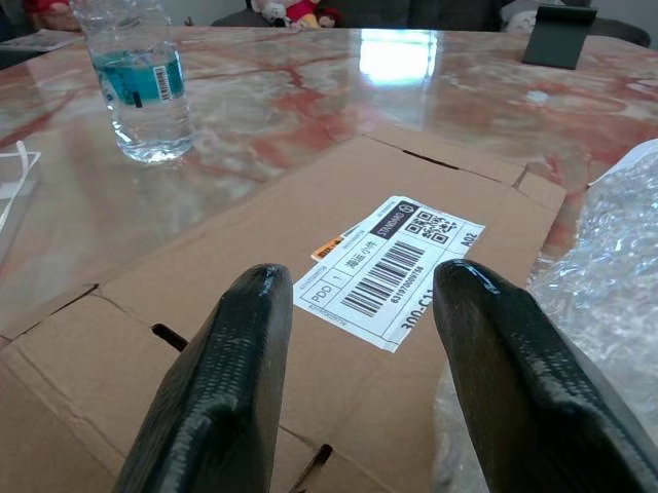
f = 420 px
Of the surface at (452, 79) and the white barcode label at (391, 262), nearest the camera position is the white barcode label at (391, 262).
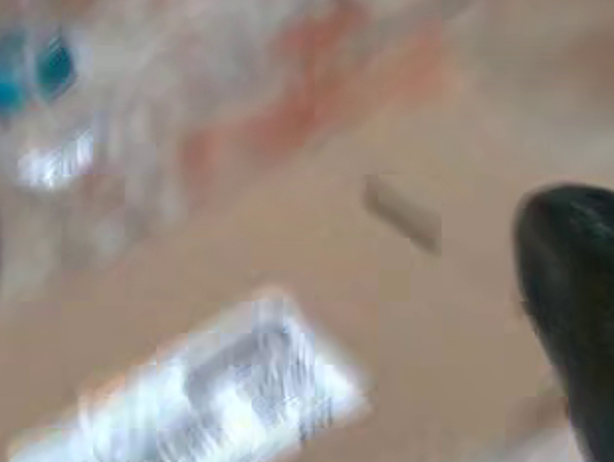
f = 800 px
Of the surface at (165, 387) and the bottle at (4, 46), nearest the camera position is the surface at (165, 387).
